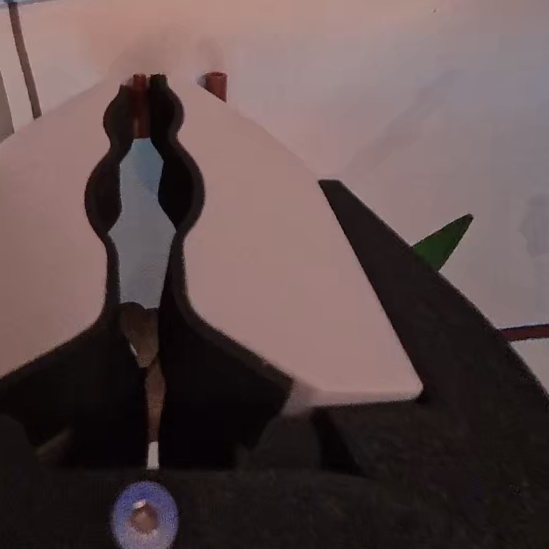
### Farther one, point x=113, y=546 or point x=302, y=236?
point x=302, y=236

### Farther one, point x=238, y=135 or point x=528, y=505?
point x=238, y=135

### Farther one, point x=18, y=92 or point x=230, y=300?
point x=18, y=92

### Give me the direct distance from point x=230, y=300 to point x=113, y=546. (in inches)
1.3

### Could you tell me how far apart point x=238, y=135 and point x=528, y=505 really are? (in inches)
2.6

### Compute the depth of point x=255, y=471 in camera coordinates. (in inches)
2.5

### Can you measure point x=255, y=471 to point x=302, y=236? (in inches)
1.4

